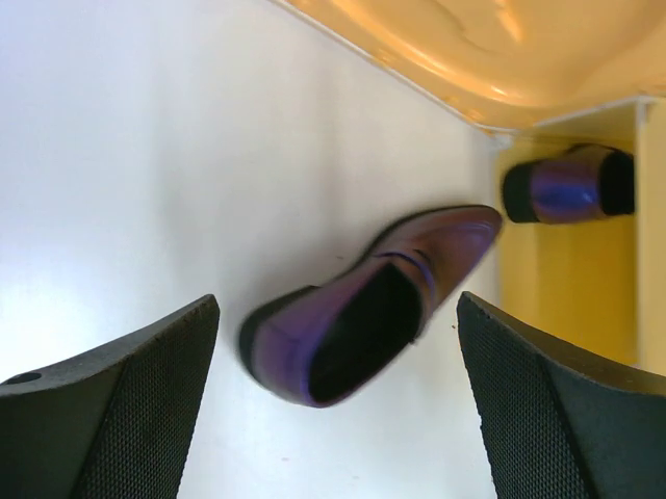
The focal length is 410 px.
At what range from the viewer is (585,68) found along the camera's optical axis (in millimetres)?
341

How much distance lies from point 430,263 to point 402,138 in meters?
0.143

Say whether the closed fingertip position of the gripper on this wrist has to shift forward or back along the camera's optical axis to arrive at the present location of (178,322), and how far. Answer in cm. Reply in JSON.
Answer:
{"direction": "back", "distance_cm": 3.5}

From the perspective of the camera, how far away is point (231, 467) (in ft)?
1.144

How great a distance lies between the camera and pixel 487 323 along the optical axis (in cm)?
11.7

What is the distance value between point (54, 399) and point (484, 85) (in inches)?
17.06

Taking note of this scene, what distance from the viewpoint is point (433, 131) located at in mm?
440

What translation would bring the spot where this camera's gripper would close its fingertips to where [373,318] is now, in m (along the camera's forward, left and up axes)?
(0.207, -0.031, -0.040)

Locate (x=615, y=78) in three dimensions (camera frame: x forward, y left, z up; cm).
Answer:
(33.6, -23.1, 14.4)

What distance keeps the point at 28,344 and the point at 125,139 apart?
161 mm

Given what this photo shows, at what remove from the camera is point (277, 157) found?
0.360 meters

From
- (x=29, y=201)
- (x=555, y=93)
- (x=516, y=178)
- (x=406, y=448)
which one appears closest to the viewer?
(x=29, y=201)

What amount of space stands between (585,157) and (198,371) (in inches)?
18.14

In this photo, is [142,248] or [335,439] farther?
[335,439]

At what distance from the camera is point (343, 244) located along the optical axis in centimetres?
39.3

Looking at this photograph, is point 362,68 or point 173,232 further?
point 362,68

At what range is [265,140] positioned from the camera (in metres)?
0.355

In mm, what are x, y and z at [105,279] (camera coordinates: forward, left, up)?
(301, 173, -21)

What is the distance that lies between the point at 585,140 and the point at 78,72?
0.491m

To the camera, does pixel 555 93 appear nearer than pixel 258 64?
No

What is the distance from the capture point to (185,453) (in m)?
0.116

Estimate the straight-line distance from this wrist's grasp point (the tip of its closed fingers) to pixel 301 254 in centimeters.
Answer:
22.7

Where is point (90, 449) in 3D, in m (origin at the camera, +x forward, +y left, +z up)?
(0.074, 0.046, -0.036)

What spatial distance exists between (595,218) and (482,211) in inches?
4.76

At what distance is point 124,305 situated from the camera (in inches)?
12.10

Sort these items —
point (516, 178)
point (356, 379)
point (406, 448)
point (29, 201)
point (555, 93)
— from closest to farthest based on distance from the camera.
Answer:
point (29, 201) → point (356, 379) → point (555, 93) → point (406, 448) → point (516, 178)

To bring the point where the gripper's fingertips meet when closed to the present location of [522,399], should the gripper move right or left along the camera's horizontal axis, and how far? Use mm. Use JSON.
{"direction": "right", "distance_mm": 45}
